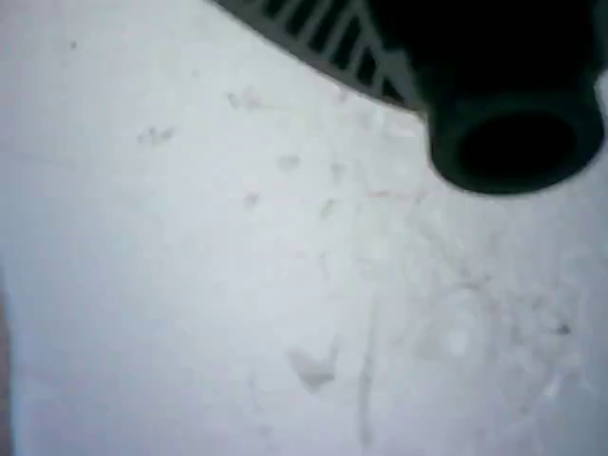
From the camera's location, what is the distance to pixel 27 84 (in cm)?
20.7

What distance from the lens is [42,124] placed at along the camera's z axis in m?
0.212

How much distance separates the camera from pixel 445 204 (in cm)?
20.8

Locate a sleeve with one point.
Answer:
(514, 143)
